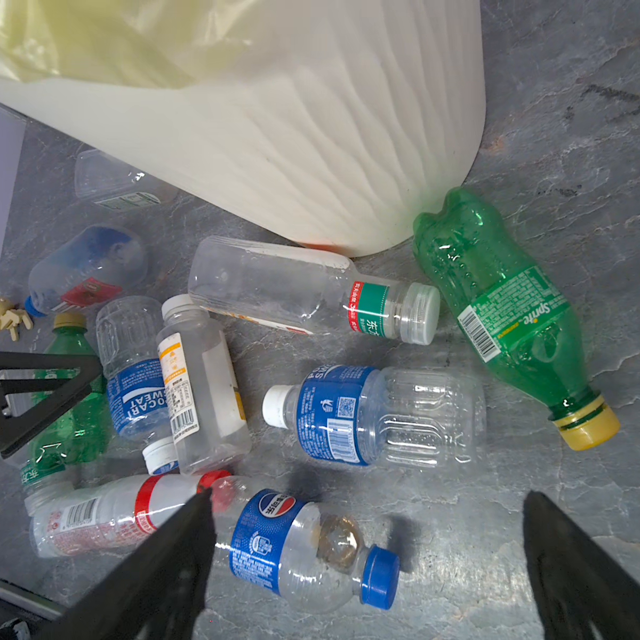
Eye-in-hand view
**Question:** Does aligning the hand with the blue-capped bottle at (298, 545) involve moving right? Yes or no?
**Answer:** No

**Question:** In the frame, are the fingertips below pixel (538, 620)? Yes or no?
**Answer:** No

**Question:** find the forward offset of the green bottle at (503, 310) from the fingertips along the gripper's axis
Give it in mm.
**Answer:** 120

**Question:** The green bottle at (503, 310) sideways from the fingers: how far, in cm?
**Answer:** 8.0 to the right

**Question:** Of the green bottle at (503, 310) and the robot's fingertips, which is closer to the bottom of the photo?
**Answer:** The robot's fingertips

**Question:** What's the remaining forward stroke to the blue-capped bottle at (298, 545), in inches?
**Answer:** 3.5

